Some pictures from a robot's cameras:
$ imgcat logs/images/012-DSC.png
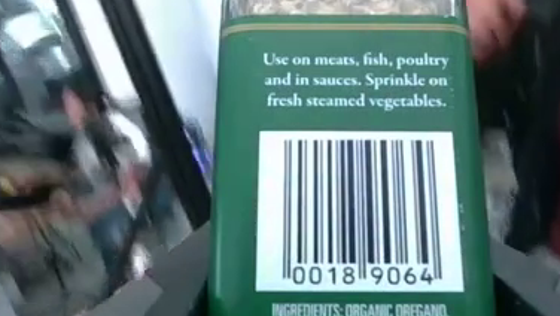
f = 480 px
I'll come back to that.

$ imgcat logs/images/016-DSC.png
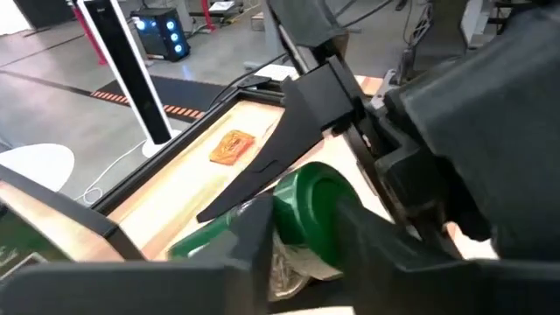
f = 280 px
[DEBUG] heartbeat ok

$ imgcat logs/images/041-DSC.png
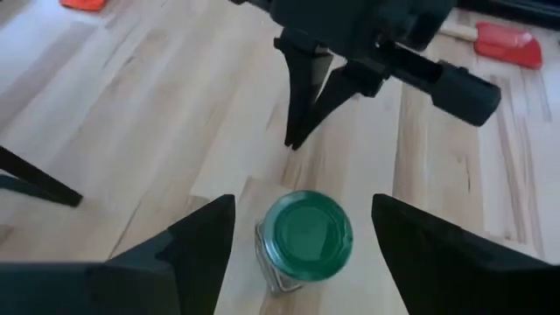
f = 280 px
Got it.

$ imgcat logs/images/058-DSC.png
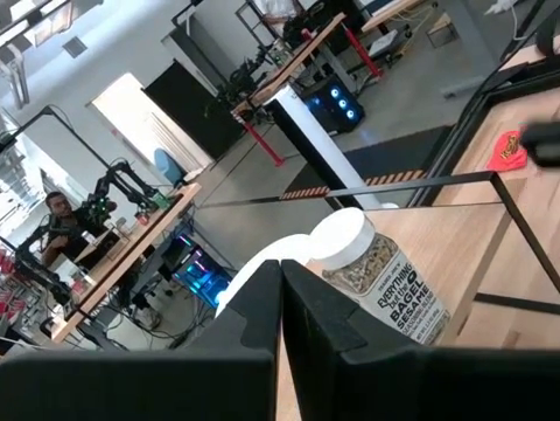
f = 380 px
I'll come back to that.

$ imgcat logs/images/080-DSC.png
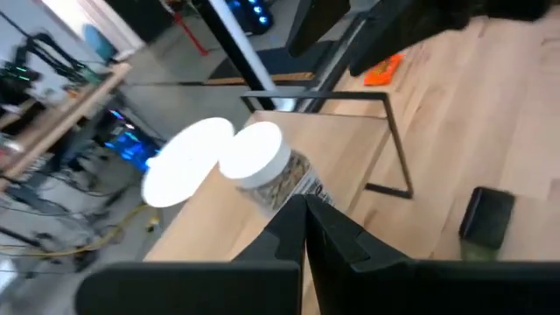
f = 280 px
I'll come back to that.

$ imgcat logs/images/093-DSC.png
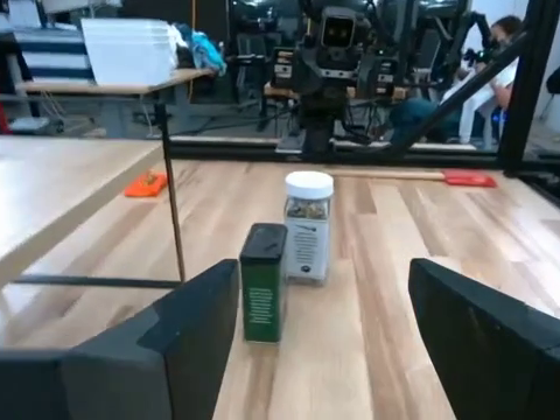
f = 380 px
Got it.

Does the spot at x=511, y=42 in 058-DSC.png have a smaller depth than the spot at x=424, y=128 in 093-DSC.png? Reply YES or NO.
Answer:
NO
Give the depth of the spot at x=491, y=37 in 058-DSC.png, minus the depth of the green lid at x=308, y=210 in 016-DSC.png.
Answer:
244.8 cm
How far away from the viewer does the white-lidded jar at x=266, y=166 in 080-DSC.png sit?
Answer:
15.9 cm
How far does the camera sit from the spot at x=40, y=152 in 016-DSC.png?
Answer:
82.9 cm
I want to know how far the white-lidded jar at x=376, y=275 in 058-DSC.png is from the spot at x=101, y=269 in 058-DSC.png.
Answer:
245.6 cm
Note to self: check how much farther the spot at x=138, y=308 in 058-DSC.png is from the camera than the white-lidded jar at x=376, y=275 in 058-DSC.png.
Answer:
292.2 cm
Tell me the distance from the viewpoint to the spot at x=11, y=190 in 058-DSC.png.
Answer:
329.4 cm
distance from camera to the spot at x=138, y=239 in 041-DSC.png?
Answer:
23.0 cm
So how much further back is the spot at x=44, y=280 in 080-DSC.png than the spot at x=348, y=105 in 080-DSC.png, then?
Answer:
158.7 cm
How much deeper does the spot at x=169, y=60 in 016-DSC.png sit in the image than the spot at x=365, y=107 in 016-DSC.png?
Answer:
296.1 cm
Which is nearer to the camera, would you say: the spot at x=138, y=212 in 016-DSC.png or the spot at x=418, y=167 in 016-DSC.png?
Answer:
The spot at x=418, y=167 in 016-DSC.png
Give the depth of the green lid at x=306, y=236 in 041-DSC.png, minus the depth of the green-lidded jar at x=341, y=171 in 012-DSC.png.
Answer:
6.9 cm
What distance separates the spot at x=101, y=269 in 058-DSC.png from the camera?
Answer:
234.8 cm
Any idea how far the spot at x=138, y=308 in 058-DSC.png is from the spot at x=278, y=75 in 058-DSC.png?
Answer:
238.7 cm
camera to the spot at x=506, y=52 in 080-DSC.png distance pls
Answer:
45.4 cm
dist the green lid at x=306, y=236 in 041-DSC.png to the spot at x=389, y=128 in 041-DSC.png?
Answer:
20.8 cm
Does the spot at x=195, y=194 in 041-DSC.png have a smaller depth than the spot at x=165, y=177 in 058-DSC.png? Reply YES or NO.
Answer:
YES
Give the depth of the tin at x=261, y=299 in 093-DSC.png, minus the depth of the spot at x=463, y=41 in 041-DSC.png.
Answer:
-8.5 cm
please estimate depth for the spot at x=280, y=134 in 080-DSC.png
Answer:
16.9 cm
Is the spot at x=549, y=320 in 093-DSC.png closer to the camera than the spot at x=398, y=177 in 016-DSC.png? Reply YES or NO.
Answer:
YES
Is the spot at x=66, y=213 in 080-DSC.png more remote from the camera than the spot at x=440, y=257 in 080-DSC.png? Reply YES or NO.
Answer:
YES
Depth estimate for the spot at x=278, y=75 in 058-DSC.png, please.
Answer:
340.0 cm
